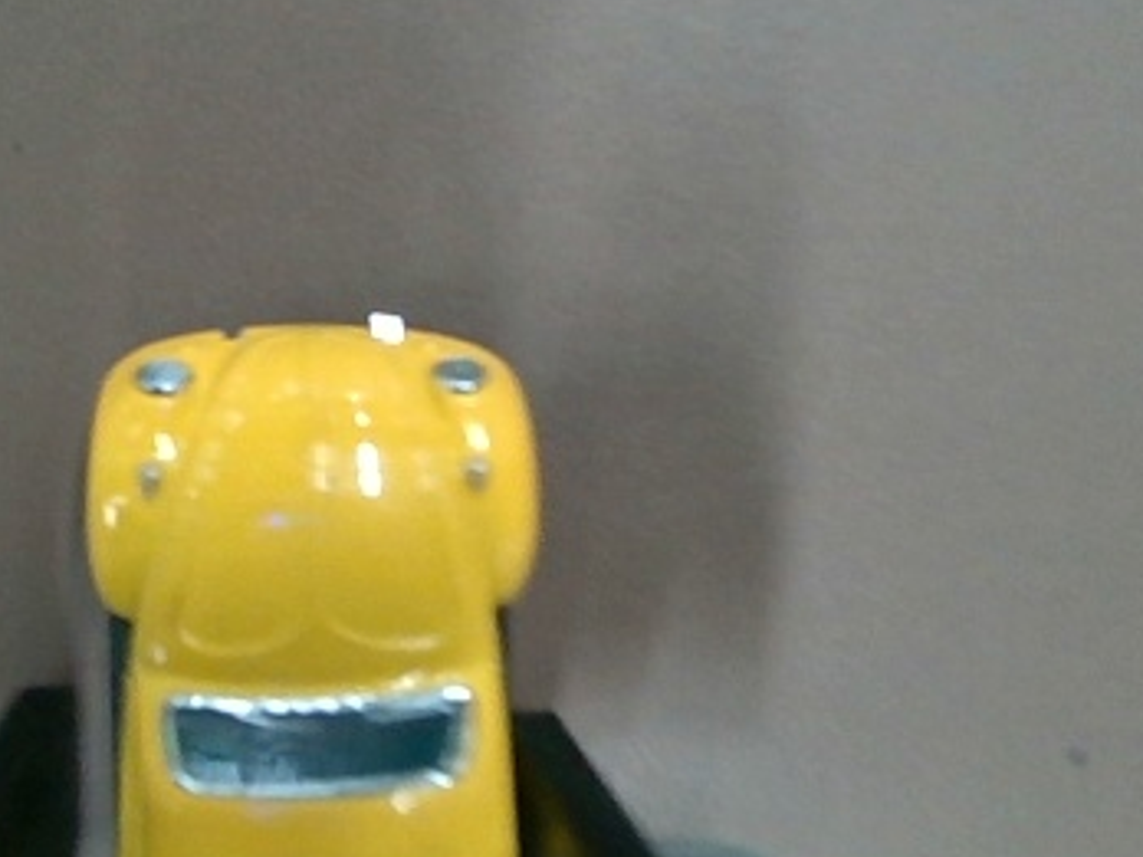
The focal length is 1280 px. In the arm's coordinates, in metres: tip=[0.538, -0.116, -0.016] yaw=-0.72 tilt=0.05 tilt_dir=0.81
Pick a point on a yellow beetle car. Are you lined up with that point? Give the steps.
Yellow beetle car: at (316, 517)
Spot straight below the gripper: (302, 756)
Error right in the picture ~ 0.005 m
Error up in the picture ~ 0.043 m
Picture right, in the arm's axes = (cos(yaw), sin(yaw)) = (cos(-0.72), sin(-0.72)) = (0.752, -0.659)
Picture up, in the arm's axes = (-sin(yaw), cos(yaw)) = (0.659, 0.752)
Move = error right * picture right + error up * picture up = 0.005 * (0.752, -0.659) + 0.043 * (0.659, 0.752) = (0.032, 0.029) m
Target = tip + move = (0.538, -0.116) + (0.032, 0.029) = (0.570, -0.087) m
Distance to move = sqrt(0.032**2 + 0.029**2) = 0.043 m
Lined up (within 0.02 m)? 0.043 >= 0.02, so no
